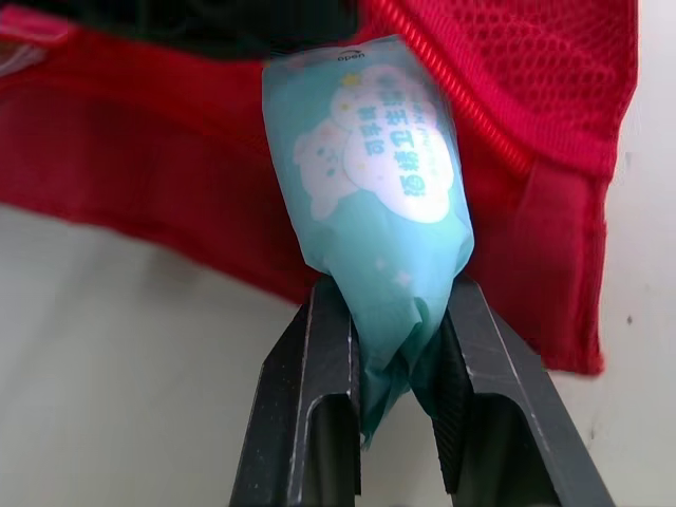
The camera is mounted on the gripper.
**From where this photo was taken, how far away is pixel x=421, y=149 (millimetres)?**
74

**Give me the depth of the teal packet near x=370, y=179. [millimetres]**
71

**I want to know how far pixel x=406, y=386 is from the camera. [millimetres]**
70

